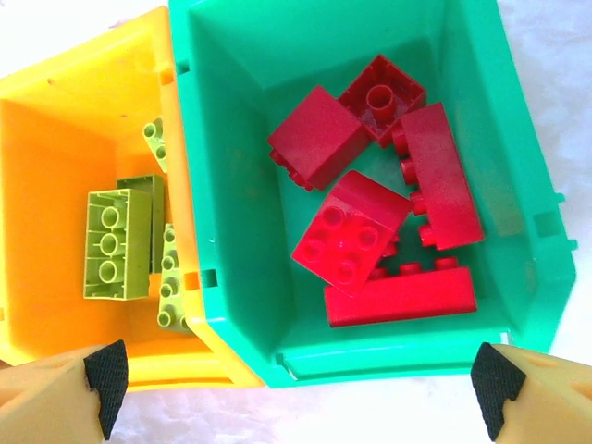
The red lego located at [358, 219] — how wide is it in reality, in mm? Just the number.
Answer:
32
The length of the red lego located at [358, 219] is what, in mm? Just the number.
Answer:
47
Roughly how far is the green rectangular plastic bin located at [250, 57] from the red lego located at [358, 219] in the actual scene, in mm? Just the number.
Answer:
106
